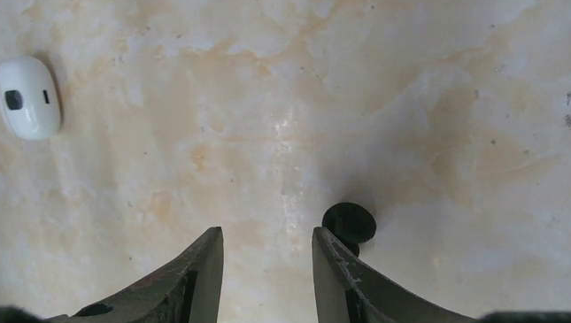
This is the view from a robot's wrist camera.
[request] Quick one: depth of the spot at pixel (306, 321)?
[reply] approx. 19.2 cm
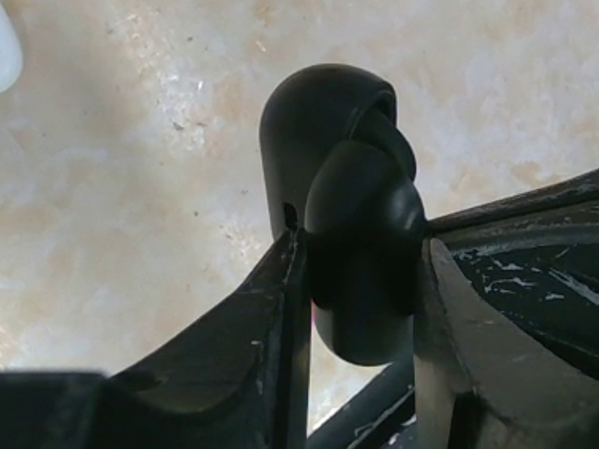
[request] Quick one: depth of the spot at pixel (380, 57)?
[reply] approx. 37.0 cm
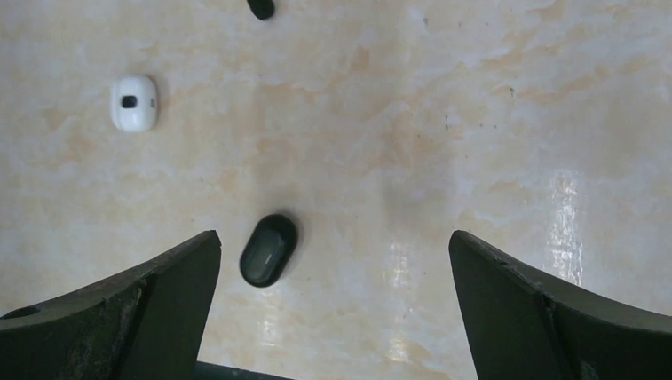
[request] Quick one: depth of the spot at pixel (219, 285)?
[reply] approx. 36.6 cm
